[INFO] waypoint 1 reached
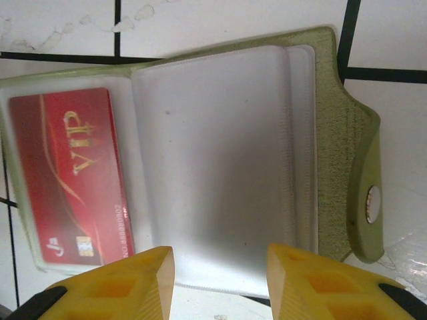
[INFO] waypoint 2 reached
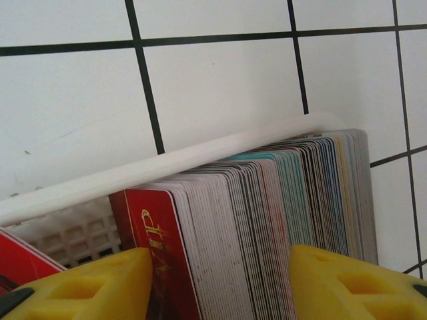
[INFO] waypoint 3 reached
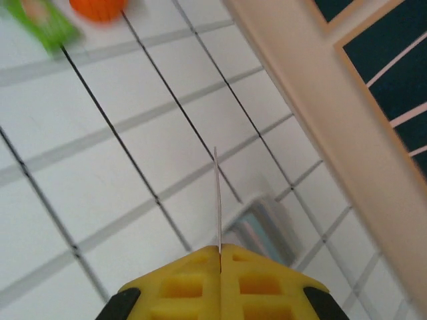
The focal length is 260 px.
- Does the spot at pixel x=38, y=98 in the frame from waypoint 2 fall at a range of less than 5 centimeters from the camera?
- no
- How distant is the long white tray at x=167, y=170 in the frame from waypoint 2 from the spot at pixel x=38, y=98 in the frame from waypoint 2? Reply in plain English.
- The straight-line distance between the spot at pixel x=38, y=98 in the frame from waypoint 2 and the long white tray at x=167, y=170 in the frame from waypoint 2 is 6.7 centimeters.
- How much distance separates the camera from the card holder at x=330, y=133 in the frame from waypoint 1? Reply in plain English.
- Measured from the camera, the card holder at x=330, y=133 in the frame from waypoint 1 is 9.2 centimeters away.
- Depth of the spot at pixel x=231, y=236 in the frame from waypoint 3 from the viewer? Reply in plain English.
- The distance between the lens and the spot at pixel x=231, y=236 in the frame from waypoint 3 is 29.2 centimeters.
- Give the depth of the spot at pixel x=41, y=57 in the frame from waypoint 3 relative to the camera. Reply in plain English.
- The picture puts the spot at pixel x=41, y=57 in the frame from waypoint 3 at a depth of 30.4 centimeters.
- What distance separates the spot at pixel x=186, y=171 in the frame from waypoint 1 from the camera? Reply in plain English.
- The depth of the spot at pixel x=186, y=171 in the frame from waypoint 1 is 10.9 centimeters.
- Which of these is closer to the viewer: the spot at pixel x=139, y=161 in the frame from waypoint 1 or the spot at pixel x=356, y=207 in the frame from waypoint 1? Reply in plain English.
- Between the spot at pixel x=356, y=207 in the frame from waypoint 1 and the spot at pixel x=139, y=161 in the frame from waypoint 1, the nearer to the camera turns out to be the spot at pixel x=356, y=207 in the frame from waypoint 1.
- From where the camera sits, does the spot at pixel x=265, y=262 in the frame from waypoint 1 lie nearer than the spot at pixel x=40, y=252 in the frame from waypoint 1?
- yes
